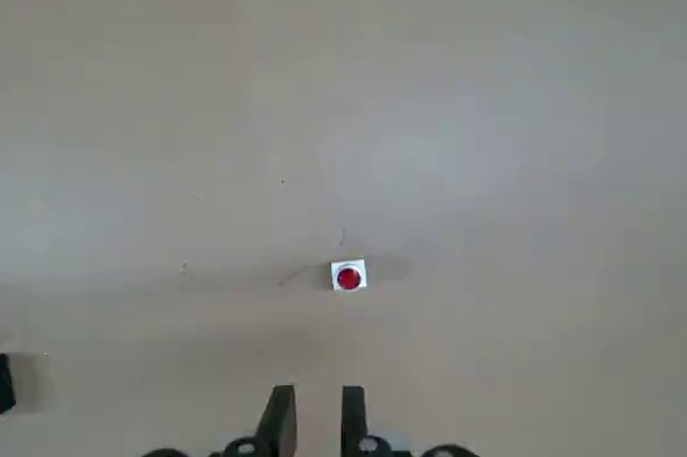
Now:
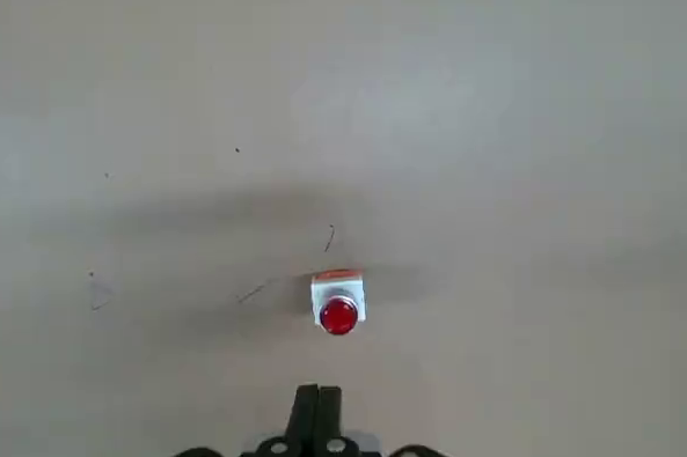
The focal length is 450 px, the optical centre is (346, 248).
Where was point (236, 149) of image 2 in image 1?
[281, 180]
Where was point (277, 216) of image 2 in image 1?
[307, 223]
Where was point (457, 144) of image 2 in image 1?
[424, 172]
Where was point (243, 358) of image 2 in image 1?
[285, 321]
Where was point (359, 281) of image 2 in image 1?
[362, 260]
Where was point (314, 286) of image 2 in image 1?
[333, 264]
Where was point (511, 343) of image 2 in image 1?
[470, 307]
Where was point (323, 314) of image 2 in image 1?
[339, 278]
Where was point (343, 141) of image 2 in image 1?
[350, 173]
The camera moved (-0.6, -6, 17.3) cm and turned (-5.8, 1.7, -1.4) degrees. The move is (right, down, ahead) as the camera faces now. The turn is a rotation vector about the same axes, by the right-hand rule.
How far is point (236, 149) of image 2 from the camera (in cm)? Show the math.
Same point in image 1: (281, 180)
Lens distortion: small
Corrected for the turn = (281, 180) rotated by (5.8, -1.7, 1.4) degrees = (268, 130)
Disparity in x = 268 - 236 = 32 px
Pixels from centre = 268 - 346 = -78 px
Depth = (focal length * move right - pixels from centre * move ahead) / disparity = (450 * (-0.6) - (-78) * 17.3) / 32 = (-270 - (-1349.4)) / 32 = 1079.4 / 32 = 33.7 cm
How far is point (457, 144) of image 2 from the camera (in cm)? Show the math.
Same point in image 1: (424, 172)
Lens distortion: small
Corrected for the turn = (424, 172) rotated by (5.8, -1.7, 1.4) degrees = (414, 126)
Disparity in x = 414 - 457 = -43 px
Pixels from centre = 414 - 346 = 68 px
Depth = (focal length * move right - pixels from centre * move ahead) / disparity = (450 * (-0.6) - 68 * 17.3) / (-43) = (-270 - 1176.4) / (-43) = -1446.4 / (-43) = 33.6 cm
